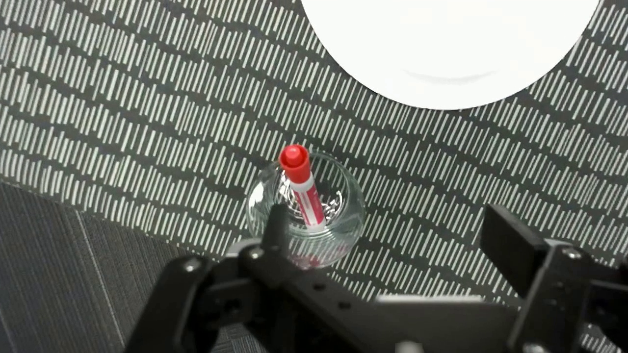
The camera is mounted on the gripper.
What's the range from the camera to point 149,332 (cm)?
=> 8.3
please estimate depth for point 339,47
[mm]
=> 309
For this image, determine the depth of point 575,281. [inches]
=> 3.7
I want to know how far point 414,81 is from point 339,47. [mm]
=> 72
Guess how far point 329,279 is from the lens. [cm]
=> 9.6
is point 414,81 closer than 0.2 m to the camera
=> nope
